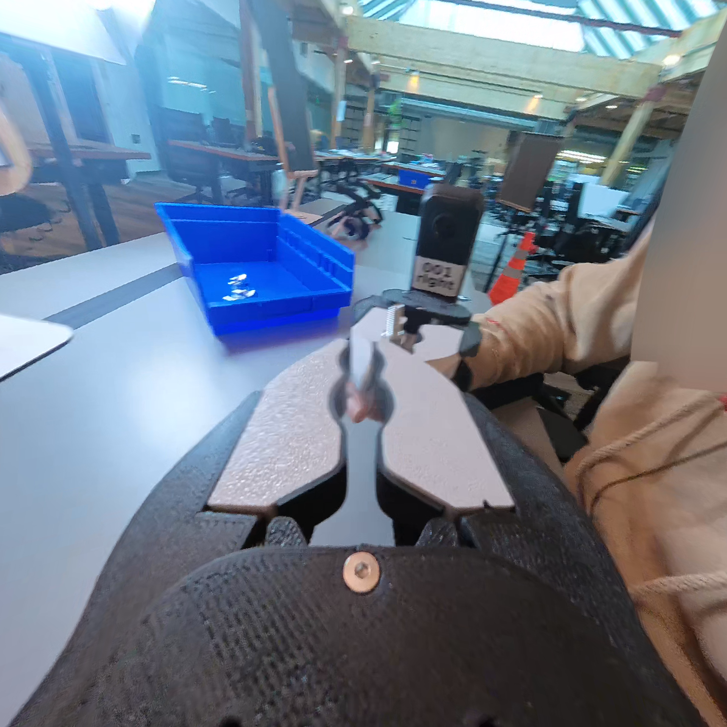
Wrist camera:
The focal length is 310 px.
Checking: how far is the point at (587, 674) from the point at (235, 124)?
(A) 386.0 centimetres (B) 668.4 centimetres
(B)
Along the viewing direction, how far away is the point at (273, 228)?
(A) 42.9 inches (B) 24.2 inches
(B)
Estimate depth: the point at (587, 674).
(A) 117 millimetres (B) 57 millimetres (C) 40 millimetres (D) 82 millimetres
(C)
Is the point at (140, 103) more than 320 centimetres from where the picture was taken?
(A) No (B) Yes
(B)
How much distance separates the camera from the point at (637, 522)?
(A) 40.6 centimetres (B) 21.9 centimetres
(B)
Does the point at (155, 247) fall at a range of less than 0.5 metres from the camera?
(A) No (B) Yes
(A)
